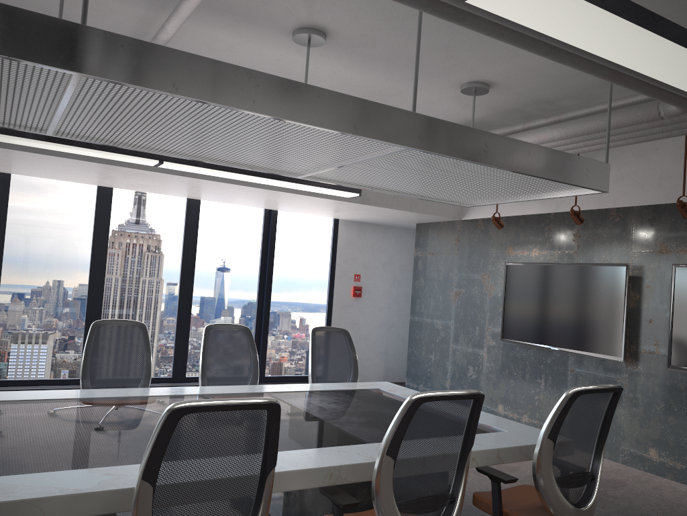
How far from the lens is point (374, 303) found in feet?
31.5

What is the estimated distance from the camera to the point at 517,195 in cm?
450

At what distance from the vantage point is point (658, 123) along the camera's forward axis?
13.4 feet

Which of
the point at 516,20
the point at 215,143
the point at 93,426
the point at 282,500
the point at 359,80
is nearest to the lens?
the point at 516,20

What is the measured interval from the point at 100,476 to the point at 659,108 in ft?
12.7

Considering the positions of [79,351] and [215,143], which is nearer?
[215,143]

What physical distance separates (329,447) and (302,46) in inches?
120

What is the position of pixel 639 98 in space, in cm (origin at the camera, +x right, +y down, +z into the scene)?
(227, -122, 455)

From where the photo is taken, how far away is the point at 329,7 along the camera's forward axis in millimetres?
3899

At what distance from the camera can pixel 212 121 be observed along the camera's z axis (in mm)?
2979

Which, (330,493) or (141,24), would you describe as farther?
(141,24)

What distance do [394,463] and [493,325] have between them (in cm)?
532

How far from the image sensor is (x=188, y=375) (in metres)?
8.16

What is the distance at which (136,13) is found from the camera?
165 inches

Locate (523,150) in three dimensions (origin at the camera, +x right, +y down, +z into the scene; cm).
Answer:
(108, -65, 357)

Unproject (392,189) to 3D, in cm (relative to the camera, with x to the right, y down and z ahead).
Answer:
(38, -53, 461)

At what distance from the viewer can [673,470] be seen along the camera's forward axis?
5.39 metres

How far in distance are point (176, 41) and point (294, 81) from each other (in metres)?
2.34

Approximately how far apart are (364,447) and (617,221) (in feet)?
14.2

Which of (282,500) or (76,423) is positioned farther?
(282,500)

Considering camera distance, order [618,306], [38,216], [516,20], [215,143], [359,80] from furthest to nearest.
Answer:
[38,216] > [618,306] > [359,80] > [215,143] > [516,20]

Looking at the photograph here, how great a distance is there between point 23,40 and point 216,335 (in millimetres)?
2860

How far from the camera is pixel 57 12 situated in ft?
14.1
